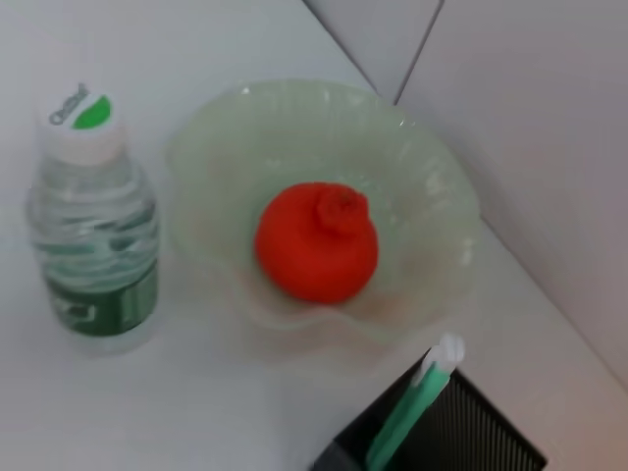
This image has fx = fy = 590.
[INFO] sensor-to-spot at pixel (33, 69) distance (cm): 47
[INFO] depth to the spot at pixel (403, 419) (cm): 25
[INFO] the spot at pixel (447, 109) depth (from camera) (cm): 48
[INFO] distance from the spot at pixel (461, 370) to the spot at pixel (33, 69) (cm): 39
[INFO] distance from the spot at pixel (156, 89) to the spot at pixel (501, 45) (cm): 27
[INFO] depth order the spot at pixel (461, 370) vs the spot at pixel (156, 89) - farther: spot at pixel (156, 89)
